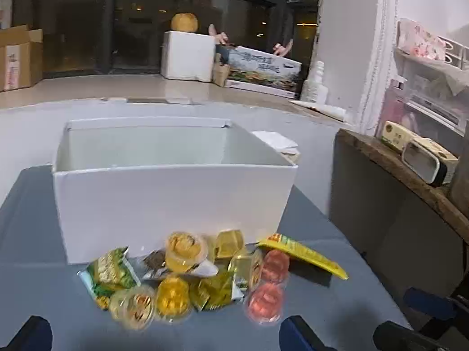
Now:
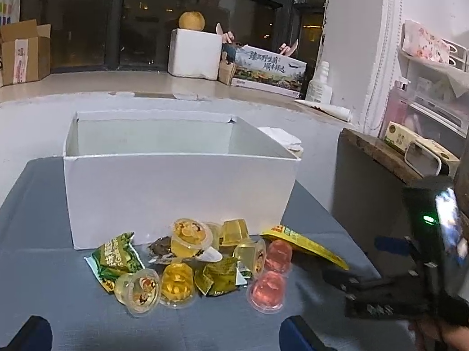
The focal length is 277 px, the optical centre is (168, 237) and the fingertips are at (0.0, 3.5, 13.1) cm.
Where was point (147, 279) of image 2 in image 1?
[142, 296]
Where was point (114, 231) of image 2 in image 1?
[108, 246]
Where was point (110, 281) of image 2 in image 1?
[105, 297]
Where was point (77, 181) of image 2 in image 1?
[70, 196]
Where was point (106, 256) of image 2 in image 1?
[100, 272]
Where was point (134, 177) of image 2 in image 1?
[127, 191]
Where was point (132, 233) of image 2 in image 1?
[126, 247]
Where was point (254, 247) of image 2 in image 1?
[250, 258]
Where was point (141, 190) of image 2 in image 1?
[134, 203]
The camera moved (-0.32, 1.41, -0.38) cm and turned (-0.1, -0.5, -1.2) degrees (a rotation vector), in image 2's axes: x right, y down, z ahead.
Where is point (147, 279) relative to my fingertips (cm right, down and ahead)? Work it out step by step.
In image 1: (142, 296)
Lens distortion: small
Without the rotation = (142, 296) rotated by (0.1, 0.5, 1.2) degrees = (143, 295)
Parallax in y = 295 - 279 = 16 px
Pixels from centre = 295 - 237 = 58 px
Depth = (focal length * move down - pixels from centre * move ahead) / parallax = (277 * 1.41 - 58 * (-0.38)) / 16 = (390.57 - (-22.04)) / 16 = 412.61 / 16 = 25.8 cm
Right of the camera = (x - centre x) * depth / focal length = (147 - 168) * 25.8 / 277 = -2.0 cm
Down from the camera = (y - centre y) * depth / focal length = (279 - 237) * 25.8 / 277 = 3.9 cm
From the fingertips = (right, down, depth) - fingertips = (-2.0, 3.9, 25.8) - (0.0, 3.5, 13.1) = (-2.0, 0.4, 12.7) cm
Between the fingers? no
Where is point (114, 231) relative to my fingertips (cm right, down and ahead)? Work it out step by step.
In image 1: (108, 246)
Lens distortion: too large to triangulate
Depth by eye ~ 32.1 cm
Right of the camera = (x - centre x) * depth / focal length = (114 - 168) * 32.1 / 277 = -6.3 cm
Down from the camera = (y - centre y) * depth / focal length = (231 - 237) * 32.1 / 277 = -0.7 cm
From the fingertips = (right, down, depth) - fingertips = (-6.3, -0.7, 32.1) - (0.0, 3.5, 13.1) = (-6.3, -4.2, 19.0) cm
Between the fingers? no
